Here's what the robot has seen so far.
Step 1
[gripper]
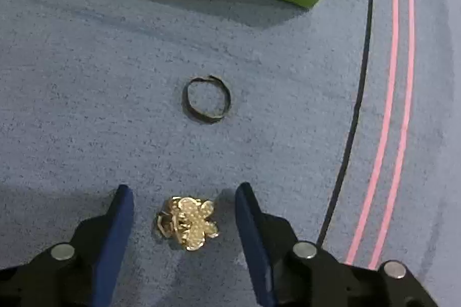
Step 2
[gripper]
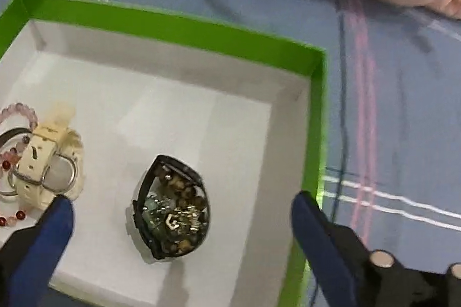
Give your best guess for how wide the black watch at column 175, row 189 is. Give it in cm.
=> 5.5 cm
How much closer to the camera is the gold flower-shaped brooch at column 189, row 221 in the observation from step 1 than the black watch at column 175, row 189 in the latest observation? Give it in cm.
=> 9.6 cm
